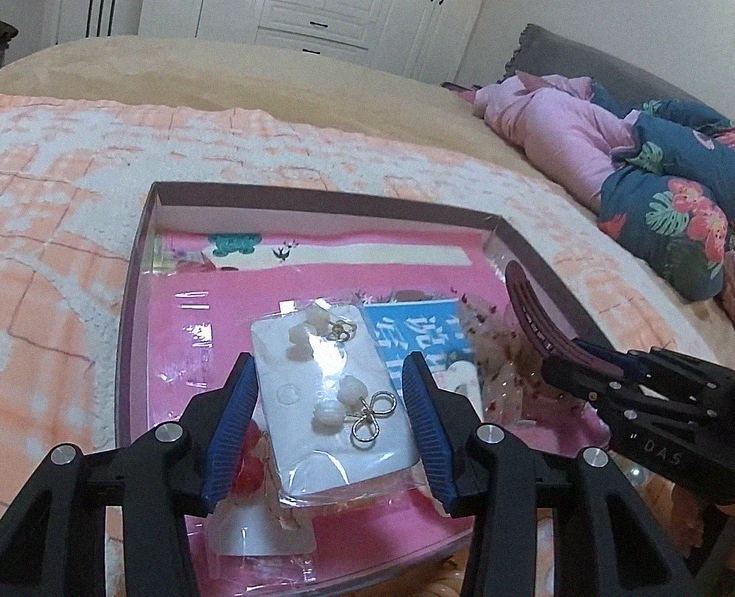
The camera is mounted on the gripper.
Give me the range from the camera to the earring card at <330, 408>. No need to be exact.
roughly 10 cm

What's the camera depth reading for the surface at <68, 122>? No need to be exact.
roughly 28 cm

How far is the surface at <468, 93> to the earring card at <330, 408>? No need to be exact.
roughly 182 cm

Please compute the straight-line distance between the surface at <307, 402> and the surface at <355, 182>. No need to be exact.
roughly 29 cm

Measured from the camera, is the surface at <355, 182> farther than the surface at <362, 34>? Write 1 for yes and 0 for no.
0

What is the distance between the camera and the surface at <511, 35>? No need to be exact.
roughly 195 cm

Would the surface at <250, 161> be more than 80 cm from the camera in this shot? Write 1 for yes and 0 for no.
0

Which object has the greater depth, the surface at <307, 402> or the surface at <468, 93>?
the surface at <468, 93>

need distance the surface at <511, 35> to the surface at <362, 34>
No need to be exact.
roughly 106 cm

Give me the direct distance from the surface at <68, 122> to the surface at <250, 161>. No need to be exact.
roughly 24 cm

